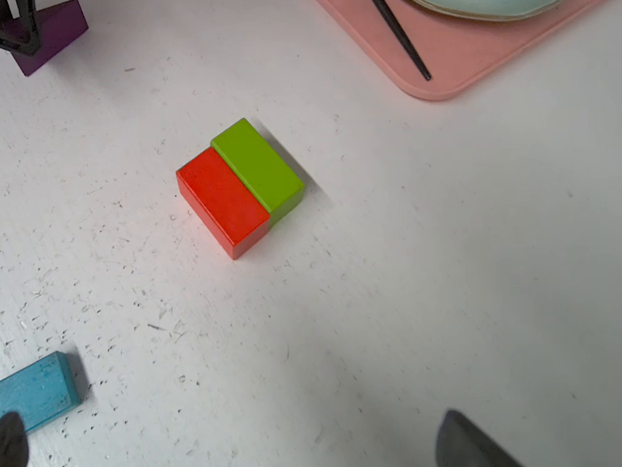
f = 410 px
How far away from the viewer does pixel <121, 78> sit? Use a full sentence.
From the viewpoint of this photo, pixel <121, 78> is 0.292 m away.
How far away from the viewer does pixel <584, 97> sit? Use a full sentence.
From the viewpoint of this photo, pixel <584, 97> is 0.360 m away.
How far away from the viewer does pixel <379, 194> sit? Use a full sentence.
From the viewpoint of this photo, pixel <379, 194> is 0.299 m away.
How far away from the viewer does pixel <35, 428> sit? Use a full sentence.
From the viewpoint of this photo, pixel <35, 428> is 0.202 m away.
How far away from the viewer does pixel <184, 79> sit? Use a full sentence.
From the viewpoint of this photo, pixel <184, 79> is 0.302 m away.
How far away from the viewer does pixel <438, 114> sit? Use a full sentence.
From the viewpoint of this photo, pixel <438, 114> is 0.331 m away.
